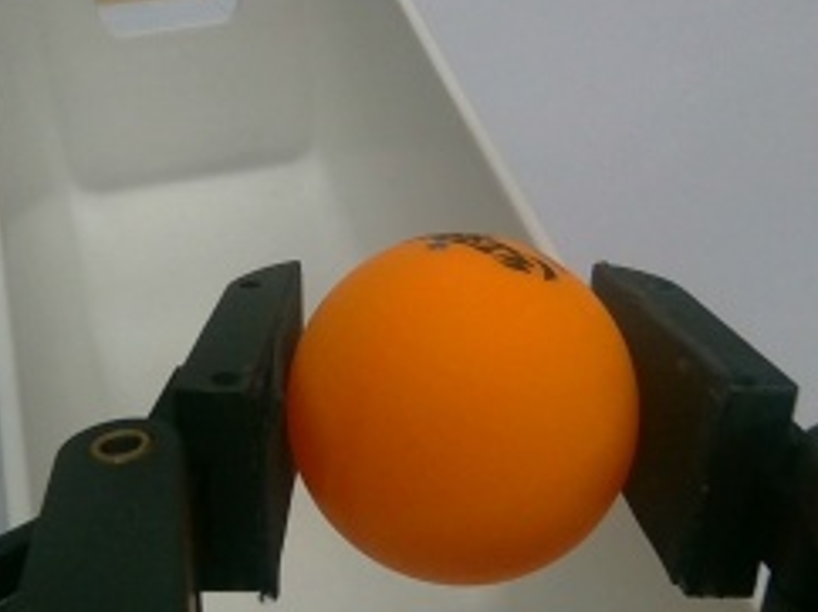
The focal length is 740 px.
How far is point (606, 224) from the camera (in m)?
0.271
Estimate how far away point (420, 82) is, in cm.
16.9
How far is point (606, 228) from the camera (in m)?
0.269
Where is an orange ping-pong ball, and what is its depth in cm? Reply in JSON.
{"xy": [464, 407], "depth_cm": 7.7}
